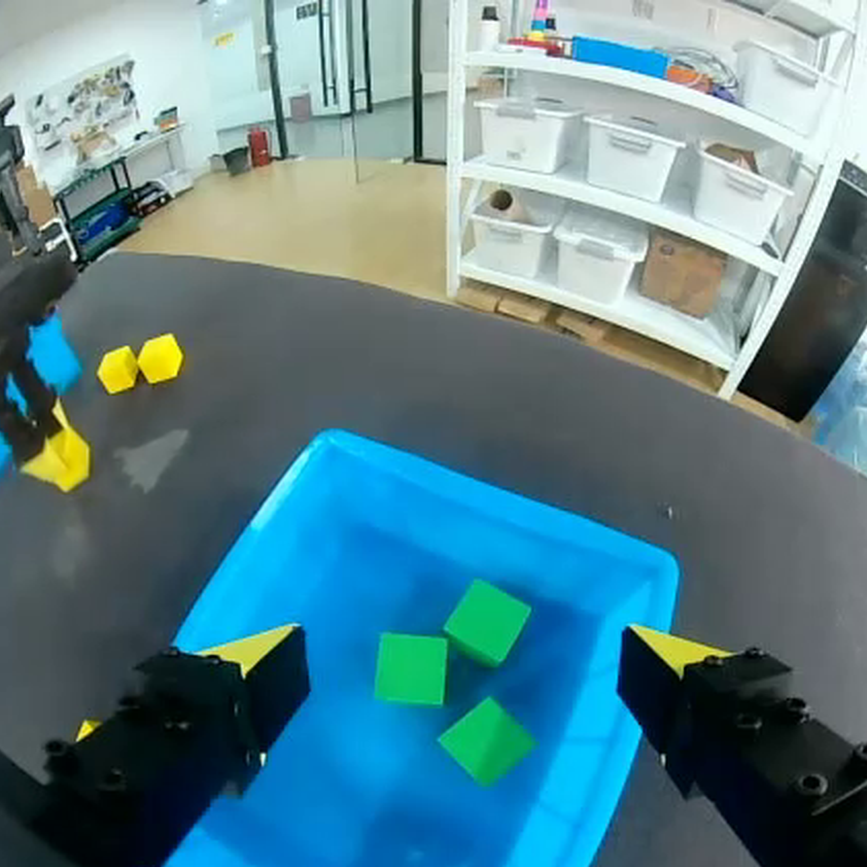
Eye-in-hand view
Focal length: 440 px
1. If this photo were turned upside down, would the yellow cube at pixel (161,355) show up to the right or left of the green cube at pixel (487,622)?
right
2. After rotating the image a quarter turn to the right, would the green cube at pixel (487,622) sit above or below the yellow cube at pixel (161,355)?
below
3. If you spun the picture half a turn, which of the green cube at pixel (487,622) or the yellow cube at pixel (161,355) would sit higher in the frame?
the green cube
